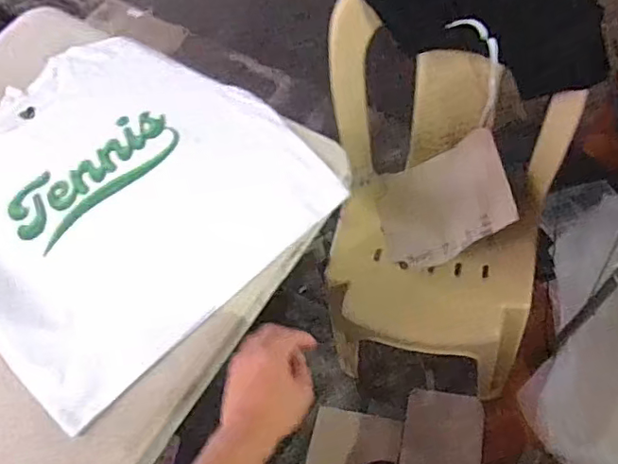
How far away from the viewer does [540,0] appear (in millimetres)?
888

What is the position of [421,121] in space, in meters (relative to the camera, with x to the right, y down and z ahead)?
(0.227, -0.213, 1.091)

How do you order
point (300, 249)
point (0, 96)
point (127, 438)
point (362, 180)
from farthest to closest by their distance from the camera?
point (362, 180) > point (0, 96) > point (300, 249) > point (127, 438)

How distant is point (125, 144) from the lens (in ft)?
2.842

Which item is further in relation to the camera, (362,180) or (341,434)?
(341,434)

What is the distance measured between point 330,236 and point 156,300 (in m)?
0.426

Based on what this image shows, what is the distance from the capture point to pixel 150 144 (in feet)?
2.821

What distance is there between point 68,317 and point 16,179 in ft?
0.791

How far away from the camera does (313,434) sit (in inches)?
53.46

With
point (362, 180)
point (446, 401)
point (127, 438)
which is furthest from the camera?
point (446, 401)

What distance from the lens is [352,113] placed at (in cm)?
105.6

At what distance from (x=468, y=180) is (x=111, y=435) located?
2.420 feet

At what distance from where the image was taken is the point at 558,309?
4.376 feet

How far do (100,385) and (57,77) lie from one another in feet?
1.629

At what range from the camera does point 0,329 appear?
28.73 inches

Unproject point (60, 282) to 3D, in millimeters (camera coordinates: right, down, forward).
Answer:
(-309, 69, 771)

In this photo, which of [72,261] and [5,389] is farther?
[72,261]

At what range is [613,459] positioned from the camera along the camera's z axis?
1.194m

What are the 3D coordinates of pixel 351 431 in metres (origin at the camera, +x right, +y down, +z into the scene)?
(0.111, 0.500, 1.342)

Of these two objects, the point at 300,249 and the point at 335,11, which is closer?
the point at 300,249

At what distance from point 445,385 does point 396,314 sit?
1.354ft

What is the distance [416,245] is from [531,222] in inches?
8.82

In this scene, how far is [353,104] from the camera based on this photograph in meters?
1.045
